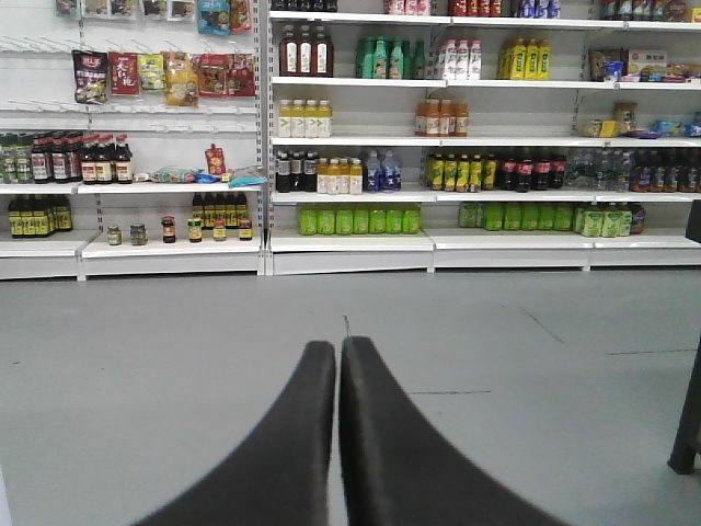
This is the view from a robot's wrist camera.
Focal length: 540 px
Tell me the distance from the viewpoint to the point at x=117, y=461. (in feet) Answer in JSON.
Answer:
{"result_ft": 4.7}
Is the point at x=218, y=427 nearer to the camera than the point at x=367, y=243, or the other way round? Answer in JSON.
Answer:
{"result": "point at x=218, y=427"}
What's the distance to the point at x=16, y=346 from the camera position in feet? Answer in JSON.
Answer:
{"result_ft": 6.7}
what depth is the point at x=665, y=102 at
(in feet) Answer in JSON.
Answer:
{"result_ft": 10.4}
